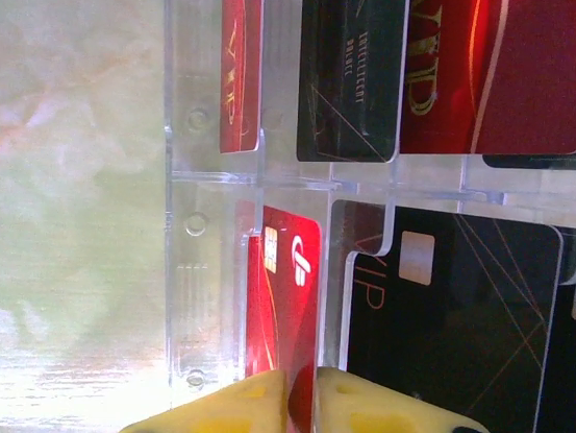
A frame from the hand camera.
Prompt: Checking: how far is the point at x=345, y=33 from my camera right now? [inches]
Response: about 4 inches

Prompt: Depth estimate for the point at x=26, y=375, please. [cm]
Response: about 15 centimetres

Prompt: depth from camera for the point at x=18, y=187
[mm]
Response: about 140 millimetres

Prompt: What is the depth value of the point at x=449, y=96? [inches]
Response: about 3 inches

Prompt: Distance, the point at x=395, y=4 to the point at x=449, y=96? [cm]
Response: about 2 centimetres

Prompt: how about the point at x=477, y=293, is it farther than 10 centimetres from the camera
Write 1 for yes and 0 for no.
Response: 0

